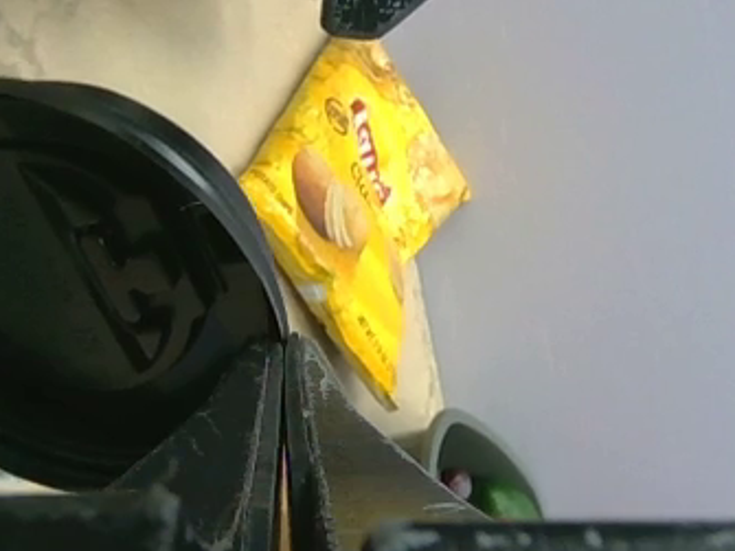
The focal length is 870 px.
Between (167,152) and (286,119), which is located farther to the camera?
(286,119)

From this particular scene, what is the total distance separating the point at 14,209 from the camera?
137mm

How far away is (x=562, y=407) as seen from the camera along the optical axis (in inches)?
26.20

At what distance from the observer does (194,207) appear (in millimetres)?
128

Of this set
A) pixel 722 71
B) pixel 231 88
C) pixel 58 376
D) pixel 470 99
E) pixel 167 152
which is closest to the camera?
pixel 167 152

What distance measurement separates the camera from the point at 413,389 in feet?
2.098

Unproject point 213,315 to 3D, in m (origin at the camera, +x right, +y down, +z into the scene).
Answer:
(-0.025, 0.006, 0.138)

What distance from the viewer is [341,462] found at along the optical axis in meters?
0.090

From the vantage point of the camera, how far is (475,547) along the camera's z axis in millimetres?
34

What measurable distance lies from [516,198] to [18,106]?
560 millimetres

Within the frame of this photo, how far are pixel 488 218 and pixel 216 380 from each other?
1.777 feet

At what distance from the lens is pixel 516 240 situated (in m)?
0.664

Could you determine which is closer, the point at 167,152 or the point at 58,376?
the point at 167,152

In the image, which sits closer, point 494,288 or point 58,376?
point 58,376

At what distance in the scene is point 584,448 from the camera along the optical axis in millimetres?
663

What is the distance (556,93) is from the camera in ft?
2.108

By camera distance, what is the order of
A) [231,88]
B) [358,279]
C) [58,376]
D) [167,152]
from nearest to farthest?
1. [167,152]
2. [58,376]
3. [231,88]
4. [358,279]

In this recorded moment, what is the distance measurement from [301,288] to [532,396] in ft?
0.872

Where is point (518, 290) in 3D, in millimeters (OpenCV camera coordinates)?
(113, 11, 667)

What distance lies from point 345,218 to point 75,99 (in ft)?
1.244

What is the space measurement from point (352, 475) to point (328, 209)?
1.324ft

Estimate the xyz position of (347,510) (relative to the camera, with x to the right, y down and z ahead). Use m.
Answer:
(-0.002, 0.020, 0.076)
